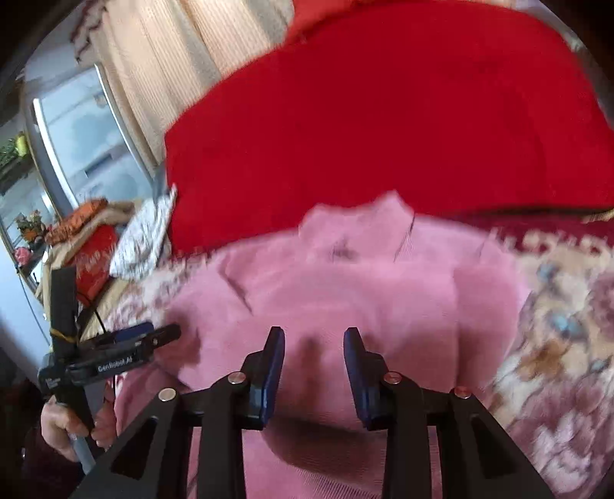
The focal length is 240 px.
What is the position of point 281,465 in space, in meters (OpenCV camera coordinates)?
(-0.019, 0.129, 0.115)

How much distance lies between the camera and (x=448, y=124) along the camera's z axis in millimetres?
277

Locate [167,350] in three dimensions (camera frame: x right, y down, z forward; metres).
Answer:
(-0.159, 0.088, 0.215)

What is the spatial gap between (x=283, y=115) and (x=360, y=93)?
180 millimetres

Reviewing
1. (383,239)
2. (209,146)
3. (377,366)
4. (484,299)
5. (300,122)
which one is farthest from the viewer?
(209,146)

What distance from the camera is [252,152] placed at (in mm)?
491

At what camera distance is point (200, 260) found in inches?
19.82

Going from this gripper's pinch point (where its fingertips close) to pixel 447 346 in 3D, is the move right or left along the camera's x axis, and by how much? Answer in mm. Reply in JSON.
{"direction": "right", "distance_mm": 73}

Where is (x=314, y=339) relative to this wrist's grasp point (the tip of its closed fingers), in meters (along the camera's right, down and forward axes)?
(0.001, 0.005, 0.009)

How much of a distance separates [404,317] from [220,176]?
0.589 metres

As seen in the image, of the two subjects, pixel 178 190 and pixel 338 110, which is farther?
pixel 178 190

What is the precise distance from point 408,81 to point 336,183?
246 millimetres

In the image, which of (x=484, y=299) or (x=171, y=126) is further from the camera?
(x=171, y=126)

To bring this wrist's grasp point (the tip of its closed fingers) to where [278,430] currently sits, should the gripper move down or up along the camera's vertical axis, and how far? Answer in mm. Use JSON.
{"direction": "down", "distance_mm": 49}

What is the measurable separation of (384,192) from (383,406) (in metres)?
0.352

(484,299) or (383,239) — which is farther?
(383,239)

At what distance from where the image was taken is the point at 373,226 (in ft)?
0.805

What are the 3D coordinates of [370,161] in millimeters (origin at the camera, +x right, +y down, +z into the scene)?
(100, -185, 362)

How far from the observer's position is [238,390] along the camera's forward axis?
0.228 ft

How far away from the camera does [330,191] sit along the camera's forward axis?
408mm

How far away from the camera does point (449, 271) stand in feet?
0.494

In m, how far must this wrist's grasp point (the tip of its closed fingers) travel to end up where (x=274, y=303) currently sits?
0.062

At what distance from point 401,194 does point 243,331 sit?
0.308 meters

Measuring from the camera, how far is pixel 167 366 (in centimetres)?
20.8

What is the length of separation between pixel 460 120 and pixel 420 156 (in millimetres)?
101

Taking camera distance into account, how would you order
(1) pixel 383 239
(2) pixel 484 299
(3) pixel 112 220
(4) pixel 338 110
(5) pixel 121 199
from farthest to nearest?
(5) pixel 121 199, (3) pixel 112 220, (4) pixel 338 110, (1) pixel 383 239, (2) pixel 484 299

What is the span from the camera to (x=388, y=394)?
0.066 metres
